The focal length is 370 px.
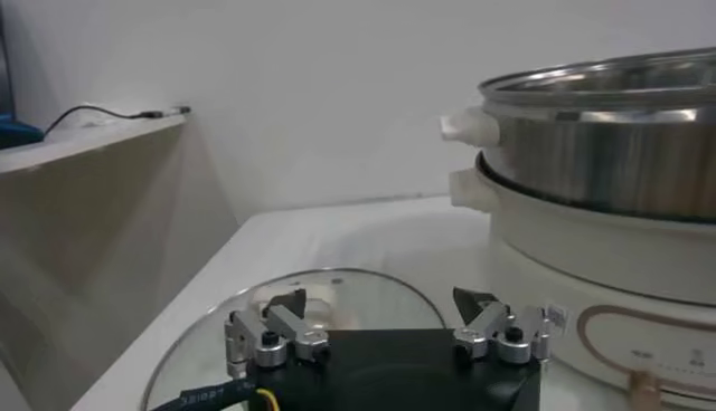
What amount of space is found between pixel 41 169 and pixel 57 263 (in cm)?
24.5

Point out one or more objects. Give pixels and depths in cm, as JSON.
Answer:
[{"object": "steamer", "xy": [604, 158], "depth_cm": 22.5}]

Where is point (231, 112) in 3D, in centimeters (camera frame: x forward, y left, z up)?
(70.2, 24.2, 18.9)

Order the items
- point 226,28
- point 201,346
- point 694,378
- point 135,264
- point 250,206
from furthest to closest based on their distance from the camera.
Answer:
point 135,264, point 250,206, point 226,28, point 201,346, point 694,378

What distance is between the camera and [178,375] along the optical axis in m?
0.35

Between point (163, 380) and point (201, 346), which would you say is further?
point (201, 346)

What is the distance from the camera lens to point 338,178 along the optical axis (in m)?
0.73

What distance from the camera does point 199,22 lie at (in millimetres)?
647

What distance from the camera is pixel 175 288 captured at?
0.89 metres

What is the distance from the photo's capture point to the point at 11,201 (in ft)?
2.77

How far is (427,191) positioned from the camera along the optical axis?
2.339ft

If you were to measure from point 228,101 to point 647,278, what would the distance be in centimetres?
67.7

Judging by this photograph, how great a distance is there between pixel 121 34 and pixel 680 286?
860 millimetres

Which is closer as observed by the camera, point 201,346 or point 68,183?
point 201,346

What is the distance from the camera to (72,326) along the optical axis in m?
0.98

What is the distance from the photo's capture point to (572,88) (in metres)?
0.41

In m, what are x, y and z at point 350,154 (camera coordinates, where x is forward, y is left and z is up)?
(0.704, 0.014, 0.108)

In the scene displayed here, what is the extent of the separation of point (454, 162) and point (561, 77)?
0.28 meters
